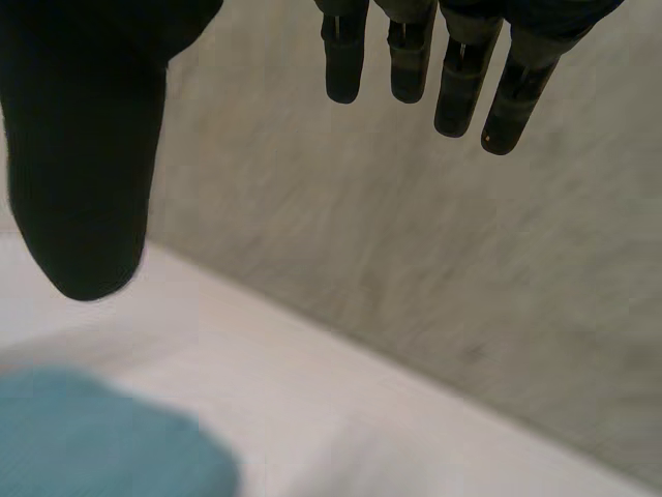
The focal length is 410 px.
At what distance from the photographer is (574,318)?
54.9cm

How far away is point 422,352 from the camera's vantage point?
645 millimetres

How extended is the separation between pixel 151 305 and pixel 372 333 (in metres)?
0.352

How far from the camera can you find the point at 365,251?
67.0 cm

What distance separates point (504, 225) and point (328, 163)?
0.293 meters

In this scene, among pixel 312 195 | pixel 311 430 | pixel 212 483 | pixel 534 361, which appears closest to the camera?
pixel 212 483

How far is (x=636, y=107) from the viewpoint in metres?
0.500

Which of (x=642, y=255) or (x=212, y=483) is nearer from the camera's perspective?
(x=212, y=483)

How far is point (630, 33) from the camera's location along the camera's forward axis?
49.6 cm

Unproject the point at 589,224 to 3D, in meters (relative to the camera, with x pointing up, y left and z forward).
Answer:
(0.028, -0.345, 0.533)

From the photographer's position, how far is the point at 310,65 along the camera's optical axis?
68.1cm

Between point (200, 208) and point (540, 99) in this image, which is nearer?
point (540, 99)

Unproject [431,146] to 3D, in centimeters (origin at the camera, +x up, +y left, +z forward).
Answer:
(14.8, -15.7, 61.0)

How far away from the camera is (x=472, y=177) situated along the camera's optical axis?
59.0 cm

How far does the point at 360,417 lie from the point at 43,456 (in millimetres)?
330

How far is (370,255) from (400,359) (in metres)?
0.176

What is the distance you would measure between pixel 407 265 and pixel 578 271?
234mm

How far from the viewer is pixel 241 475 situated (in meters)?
0.375

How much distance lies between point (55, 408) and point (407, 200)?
50.7 cm

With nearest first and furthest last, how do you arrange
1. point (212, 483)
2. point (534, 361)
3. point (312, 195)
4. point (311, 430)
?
point (212, 483), point (311, 430), point (534, 361), point (312, 195)

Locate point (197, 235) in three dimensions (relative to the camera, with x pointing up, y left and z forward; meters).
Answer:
(0.019, 0.263, 0.821)

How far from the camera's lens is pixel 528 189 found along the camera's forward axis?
1.837 feet

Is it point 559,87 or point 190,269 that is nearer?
point 559,87
